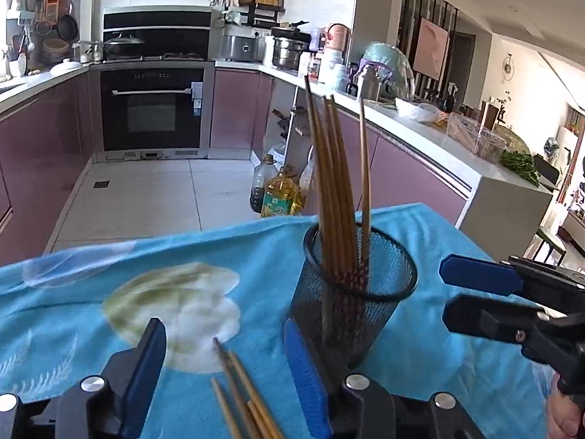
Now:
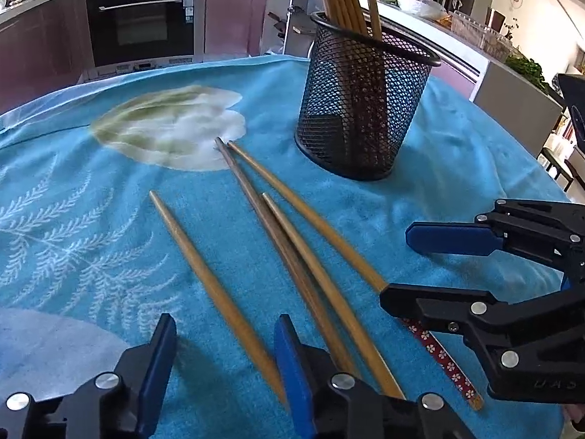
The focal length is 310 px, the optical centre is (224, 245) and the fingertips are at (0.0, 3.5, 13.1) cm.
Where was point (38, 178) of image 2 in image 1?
[62, 356]
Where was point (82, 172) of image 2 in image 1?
[99, 362]
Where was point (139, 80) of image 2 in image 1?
[148, 254]
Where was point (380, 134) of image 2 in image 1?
[354, 339]
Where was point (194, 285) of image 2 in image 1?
out of view
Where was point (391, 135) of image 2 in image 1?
[365, 336]
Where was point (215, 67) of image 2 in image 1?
[217, 239]
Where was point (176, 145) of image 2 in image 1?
[179, 342]
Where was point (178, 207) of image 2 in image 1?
[182, 409]
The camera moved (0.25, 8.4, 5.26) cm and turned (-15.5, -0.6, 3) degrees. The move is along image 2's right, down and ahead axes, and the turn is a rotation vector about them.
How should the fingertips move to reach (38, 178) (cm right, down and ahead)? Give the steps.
In image 1: (62, 356)
Lens distortion: too large to triangulate
Depth ≈ 18.4 cm
Right of the camera ≈ -12.9 cm
Down from the camera ≈ -4.7 cm
Offset = (right, down, depth) − fingertips = (-12.9, -4.7, 18.4) − (0.0, 3.5, 13.1) = (-12.9, -8.2, 5.3) cm
Would the fingertips close on that exact spot? no
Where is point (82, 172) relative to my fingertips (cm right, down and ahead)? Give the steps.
In image 1: (99, 362)
Lens distortion: too large to triangulate
Depth ≈ 18.8 cm
Right of the camera ≈ -9.5 cm
Down from the camera ≈ -4.9 cm
Offset = (right, down, depth) − fingertips = (-9.5, -4.9, 18.8) − (0.0, 3.5, 13.1) = (-9.5, -8.4, 5.7) cm
Would the fingertips close on that exact spot? no
